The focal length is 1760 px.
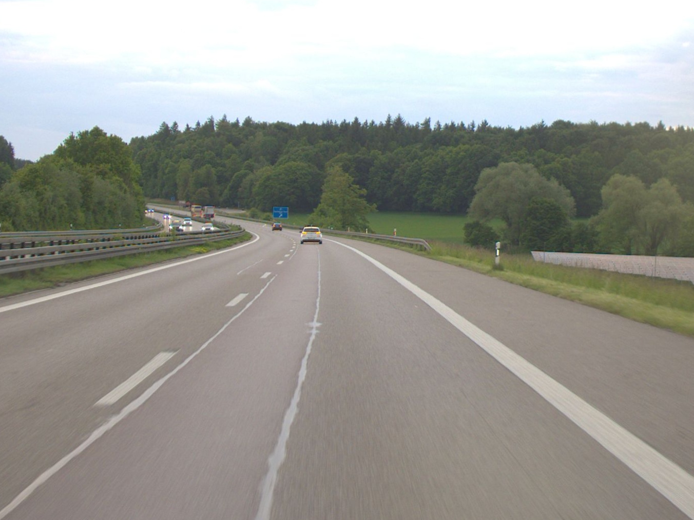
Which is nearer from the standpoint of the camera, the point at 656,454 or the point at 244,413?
the point at 656,454

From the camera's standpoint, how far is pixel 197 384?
16414 millimetres

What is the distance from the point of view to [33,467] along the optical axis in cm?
1084

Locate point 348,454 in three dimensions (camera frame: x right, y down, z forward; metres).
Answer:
(0.01, 1.27, 11.58)

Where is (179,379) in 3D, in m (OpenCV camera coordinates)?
(-1.63, 1.16, 17.23)

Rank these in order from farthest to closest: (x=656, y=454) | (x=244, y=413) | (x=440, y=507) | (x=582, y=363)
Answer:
(x=582, y=363)
(x=244, y=413)
(x=656, y=454)
(x=440, y=507)

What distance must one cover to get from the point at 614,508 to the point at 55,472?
3412 mm

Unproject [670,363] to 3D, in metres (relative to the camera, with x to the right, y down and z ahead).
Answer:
(3.52, 1.13, 19.18)

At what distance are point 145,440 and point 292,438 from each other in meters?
1.03

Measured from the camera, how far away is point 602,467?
1104 centimetres

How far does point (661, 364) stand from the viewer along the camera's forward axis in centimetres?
1917

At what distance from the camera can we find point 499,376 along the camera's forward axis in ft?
57.5

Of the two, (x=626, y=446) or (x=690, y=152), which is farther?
(x=690, y=152)

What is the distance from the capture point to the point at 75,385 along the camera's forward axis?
648 inches

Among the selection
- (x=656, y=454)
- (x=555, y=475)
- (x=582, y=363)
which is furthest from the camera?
(x=582, y=363)

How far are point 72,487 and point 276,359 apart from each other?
9650 mm

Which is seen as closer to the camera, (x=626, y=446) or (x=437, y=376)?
(x=626, y=446)

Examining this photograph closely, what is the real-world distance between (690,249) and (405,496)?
16.8m

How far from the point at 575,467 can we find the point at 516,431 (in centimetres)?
197

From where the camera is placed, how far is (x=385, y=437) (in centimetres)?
1243

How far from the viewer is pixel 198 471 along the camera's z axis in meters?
10.7

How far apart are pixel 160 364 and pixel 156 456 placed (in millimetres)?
7384

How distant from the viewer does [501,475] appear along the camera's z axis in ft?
34.8
